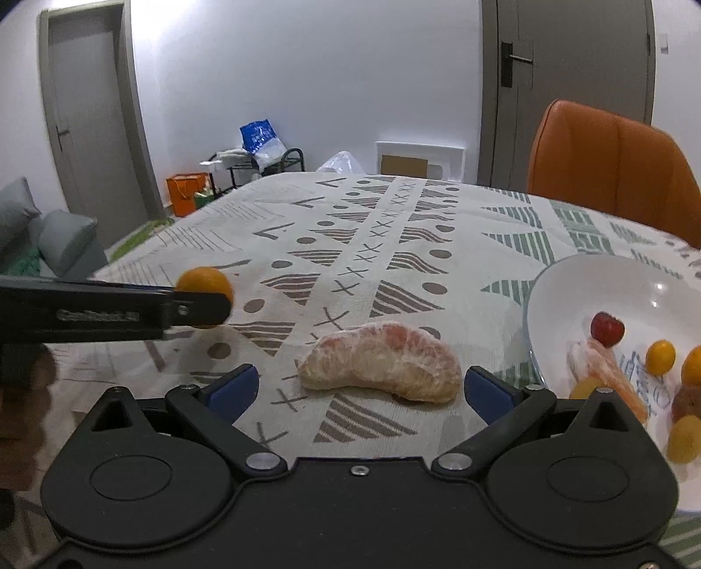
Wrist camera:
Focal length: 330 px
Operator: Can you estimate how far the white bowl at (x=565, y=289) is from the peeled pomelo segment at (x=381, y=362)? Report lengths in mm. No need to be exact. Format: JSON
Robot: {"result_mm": 133}
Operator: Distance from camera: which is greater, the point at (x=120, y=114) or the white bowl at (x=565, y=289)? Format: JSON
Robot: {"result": "point at (x=120, y=114)"}
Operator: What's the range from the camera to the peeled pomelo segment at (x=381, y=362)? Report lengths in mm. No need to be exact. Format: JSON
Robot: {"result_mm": 171}
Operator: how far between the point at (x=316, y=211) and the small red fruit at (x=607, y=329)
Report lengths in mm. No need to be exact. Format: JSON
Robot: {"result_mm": 315}
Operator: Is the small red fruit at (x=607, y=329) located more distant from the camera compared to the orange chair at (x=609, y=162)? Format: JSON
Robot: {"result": false}
